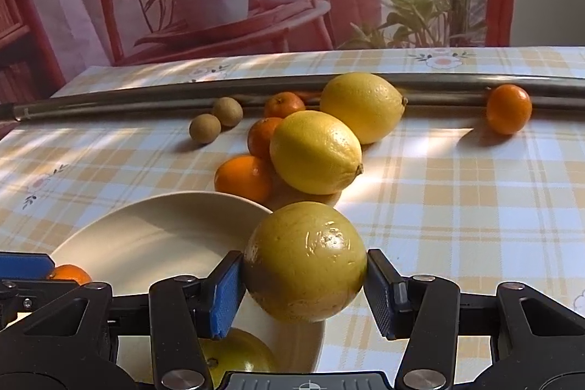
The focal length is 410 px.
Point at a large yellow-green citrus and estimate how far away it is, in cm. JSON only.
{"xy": [304, 260], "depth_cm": 12.1}
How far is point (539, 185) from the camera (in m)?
0.242
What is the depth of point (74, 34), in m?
0.625
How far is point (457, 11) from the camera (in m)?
0.835
